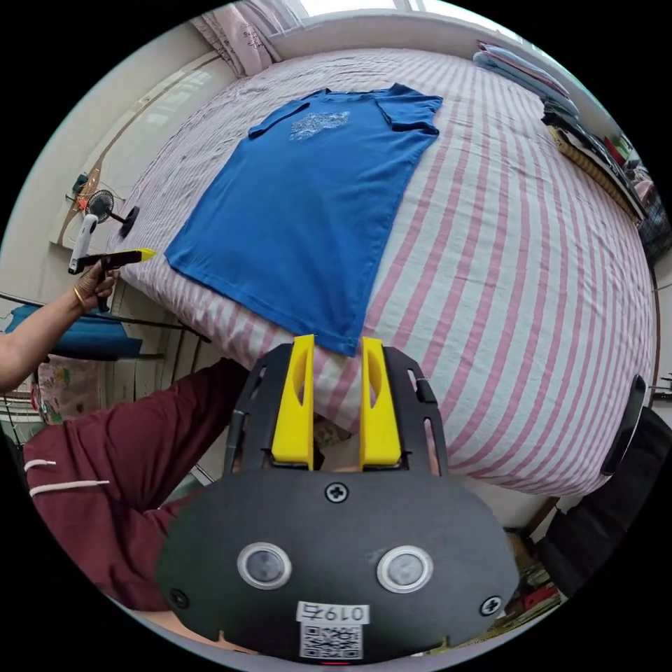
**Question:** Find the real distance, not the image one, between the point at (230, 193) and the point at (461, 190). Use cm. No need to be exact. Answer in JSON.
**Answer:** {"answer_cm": 40}

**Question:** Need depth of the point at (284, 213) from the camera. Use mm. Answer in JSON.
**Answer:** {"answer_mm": 239}

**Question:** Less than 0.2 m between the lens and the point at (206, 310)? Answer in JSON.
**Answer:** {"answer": false}

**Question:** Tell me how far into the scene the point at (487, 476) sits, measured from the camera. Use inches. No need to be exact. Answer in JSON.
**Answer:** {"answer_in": 7}

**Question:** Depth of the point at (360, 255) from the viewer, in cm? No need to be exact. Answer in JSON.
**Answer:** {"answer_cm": 21}

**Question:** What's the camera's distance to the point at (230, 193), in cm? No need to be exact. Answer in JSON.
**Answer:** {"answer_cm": 29}

